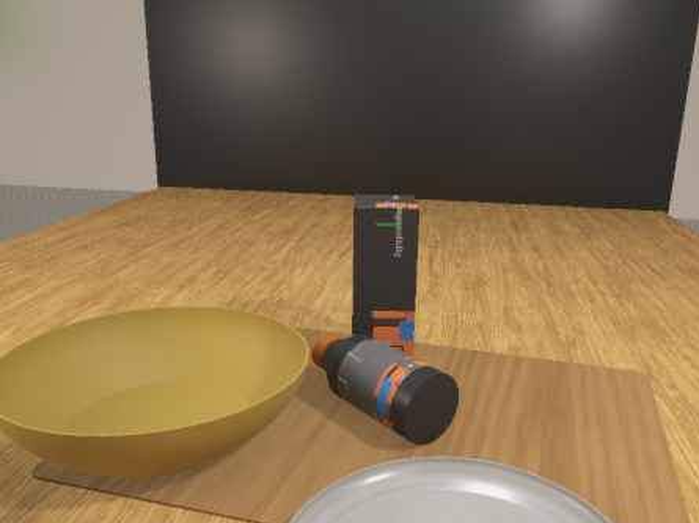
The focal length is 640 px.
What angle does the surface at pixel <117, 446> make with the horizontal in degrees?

75

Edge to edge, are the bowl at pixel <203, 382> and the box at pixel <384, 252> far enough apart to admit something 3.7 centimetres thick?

Yes.

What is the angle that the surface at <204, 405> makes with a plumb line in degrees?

90

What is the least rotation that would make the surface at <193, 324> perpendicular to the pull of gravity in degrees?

66

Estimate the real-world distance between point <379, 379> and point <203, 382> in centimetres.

16.3

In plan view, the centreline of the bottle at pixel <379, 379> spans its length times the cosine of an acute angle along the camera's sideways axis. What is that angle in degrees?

53

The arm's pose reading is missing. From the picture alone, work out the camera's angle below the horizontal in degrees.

16

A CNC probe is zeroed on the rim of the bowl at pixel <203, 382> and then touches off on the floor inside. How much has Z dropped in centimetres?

5.2

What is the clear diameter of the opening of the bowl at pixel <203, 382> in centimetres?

20.7

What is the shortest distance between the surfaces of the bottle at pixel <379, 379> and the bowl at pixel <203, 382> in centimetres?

2.2

